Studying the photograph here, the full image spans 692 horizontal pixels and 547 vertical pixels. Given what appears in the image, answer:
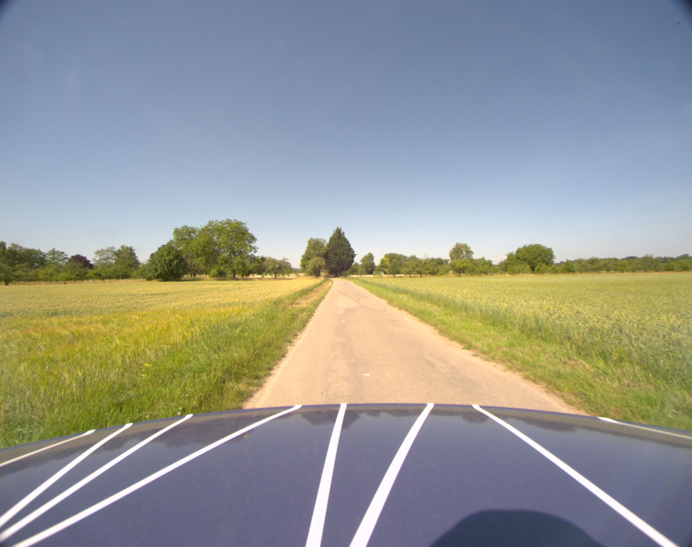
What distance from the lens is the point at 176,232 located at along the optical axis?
67.4 meters

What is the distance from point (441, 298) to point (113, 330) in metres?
11.9

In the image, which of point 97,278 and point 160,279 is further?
point 97,278

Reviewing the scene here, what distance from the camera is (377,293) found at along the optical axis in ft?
64.7

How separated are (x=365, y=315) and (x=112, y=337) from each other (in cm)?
753

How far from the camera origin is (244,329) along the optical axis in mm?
6952

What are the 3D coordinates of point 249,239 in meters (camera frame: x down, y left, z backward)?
(-8.31, 23.84, -63.34)

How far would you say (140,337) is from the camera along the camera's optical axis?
6460 mm

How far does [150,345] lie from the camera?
16.9ft

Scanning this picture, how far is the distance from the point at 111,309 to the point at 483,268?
70.9 meters

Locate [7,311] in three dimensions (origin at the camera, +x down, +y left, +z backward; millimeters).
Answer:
(1852, 16629, -12467)

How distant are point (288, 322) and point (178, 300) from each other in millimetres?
11783

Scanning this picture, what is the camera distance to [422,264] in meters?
62.8

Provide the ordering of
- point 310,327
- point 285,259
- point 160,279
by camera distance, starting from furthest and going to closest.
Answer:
point 285,259
point 160,279
point 310,327

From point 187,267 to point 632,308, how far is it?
63.2 metres

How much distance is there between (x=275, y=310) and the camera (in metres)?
10.3

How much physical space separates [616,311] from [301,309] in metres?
9.90

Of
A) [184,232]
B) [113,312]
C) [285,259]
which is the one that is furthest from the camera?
[184,232]

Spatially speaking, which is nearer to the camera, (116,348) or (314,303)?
(116,348)

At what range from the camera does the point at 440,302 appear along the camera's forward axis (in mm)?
11182

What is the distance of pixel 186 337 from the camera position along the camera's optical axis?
18.5 feet

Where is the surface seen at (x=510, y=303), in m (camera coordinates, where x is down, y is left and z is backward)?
(1.03, -5.60, -8.82)

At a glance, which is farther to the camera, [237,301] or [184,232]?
[184,232]
